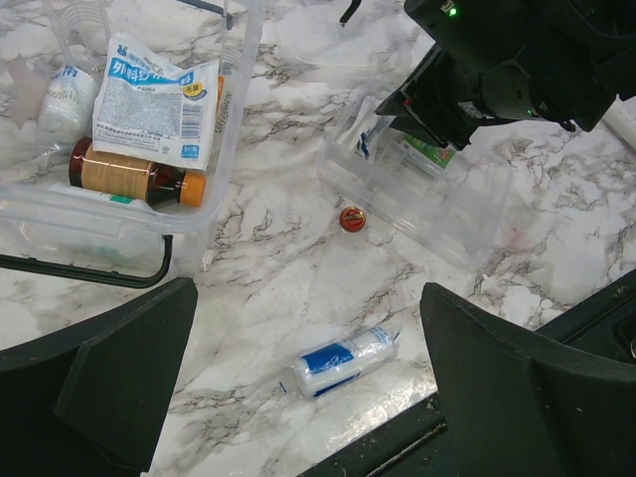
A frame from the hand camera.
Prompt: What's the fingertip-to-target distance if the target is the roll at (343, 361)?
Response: 0.179 meters

